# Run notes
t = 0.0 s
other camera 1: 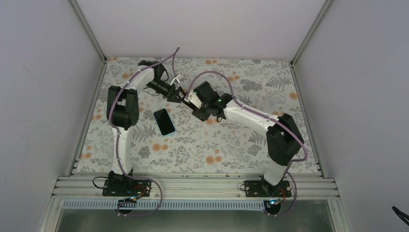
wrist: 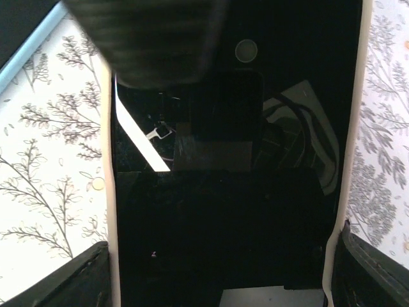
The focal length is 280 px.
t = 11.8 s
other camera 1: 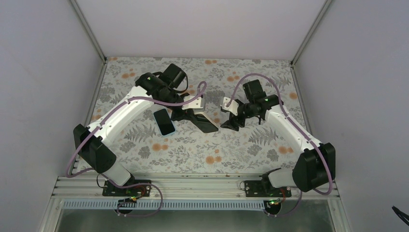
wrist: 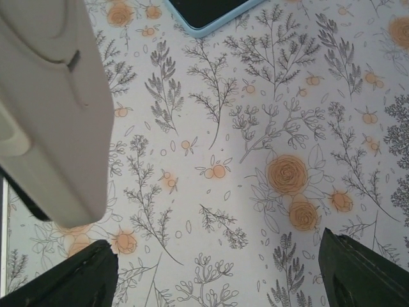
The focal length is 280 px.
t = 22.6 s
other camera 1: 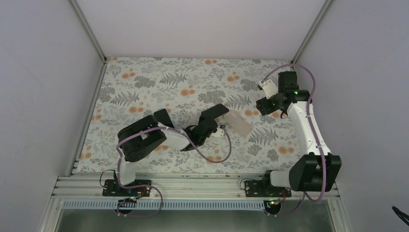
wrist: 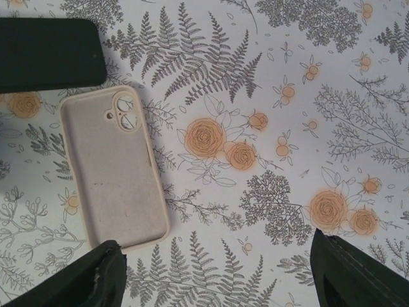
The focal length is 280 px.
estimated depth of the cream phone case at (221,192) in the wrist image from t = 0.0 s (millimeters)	85
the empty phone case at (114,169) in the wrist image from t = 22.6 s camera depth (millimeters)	266
